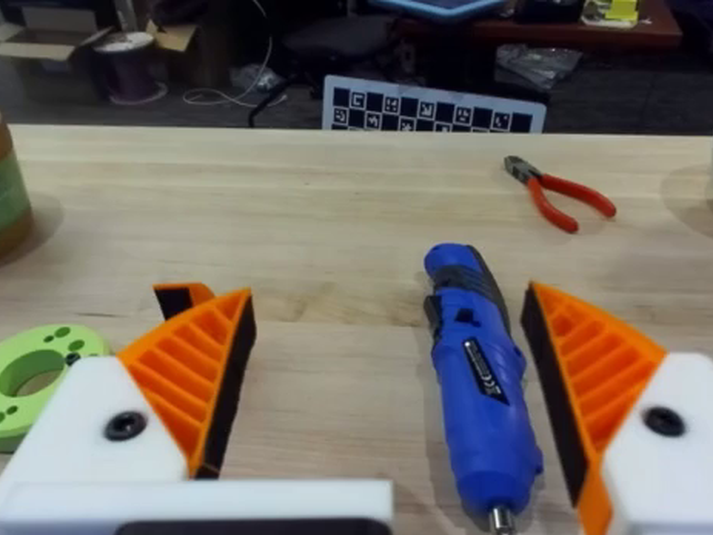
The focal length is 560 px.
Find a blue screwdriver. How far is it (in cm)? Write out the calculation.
Position in the image: (478, 360)
Edge pixels: (444, 405), (522, 391)
Size in pixels = √((522 − 444)² + (405 − 391)²) = 79 px
Real size ≈ 4.3 cm
Depth = focal length × real size ÷ size in pixels = 560 × 4.3 ÷ 79 = 30.5 cm
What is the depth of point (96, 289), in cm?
43.7
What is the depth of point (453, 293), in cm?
37.8
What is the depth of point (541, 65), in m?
2.92
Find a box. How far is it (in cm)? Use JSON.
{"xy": [43, 45], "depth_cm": 299.6}
